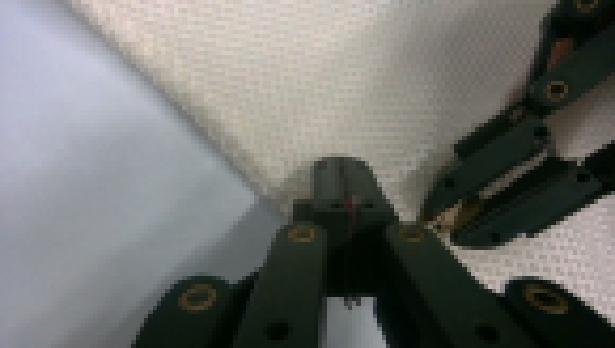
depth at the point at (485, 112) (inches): 5.3
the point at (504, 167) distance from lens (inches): 3.8
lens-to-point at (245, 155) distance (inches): 4.2
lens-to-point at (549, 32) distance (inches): 3.7
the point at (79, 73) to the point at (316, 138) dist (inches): 3.3
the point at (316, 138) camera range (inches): 4.6
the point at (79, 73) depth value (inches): 4.2
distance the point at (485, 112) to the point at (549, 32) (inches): 1.7
